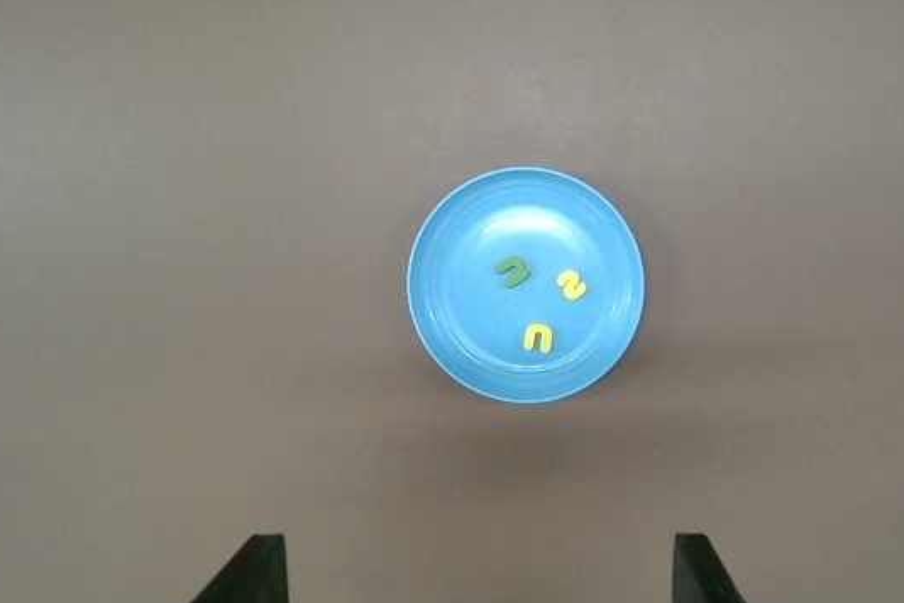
Suppose you drive the end effector forward by 0.2 meters. Would you still come up short of the blue plate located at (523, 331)?
A: No
B: Yes

B: Yes

Would the gripper have to move left or right to meet the blue plate?
A: left
B: right

B: right

